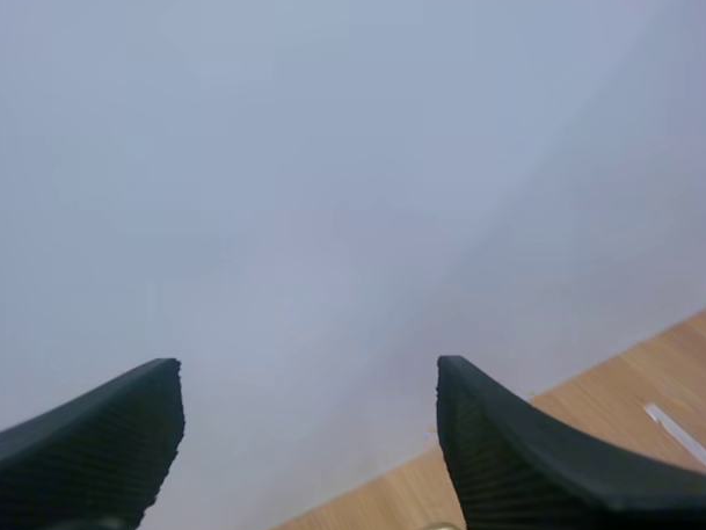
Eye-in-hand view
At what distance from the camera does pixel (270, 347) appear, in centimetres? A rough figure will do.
approx. 30 cm
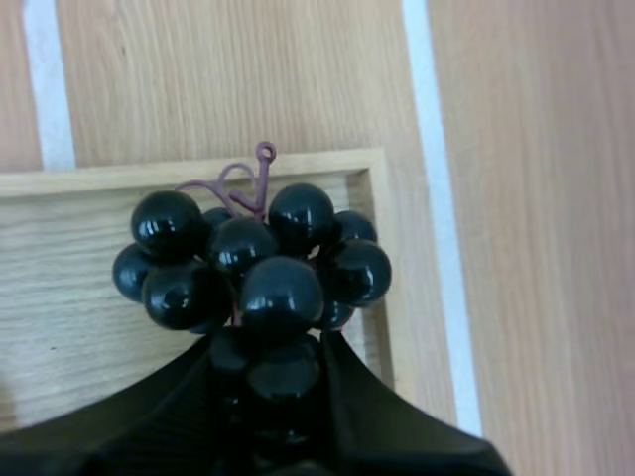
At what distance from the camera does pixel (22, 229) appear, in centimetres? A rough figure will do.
approx. 14 cm
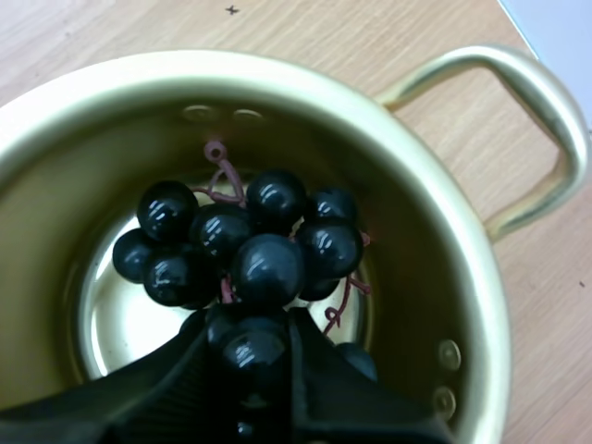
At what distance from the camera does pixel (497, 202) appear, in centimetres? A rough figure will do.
approx. 18 cm
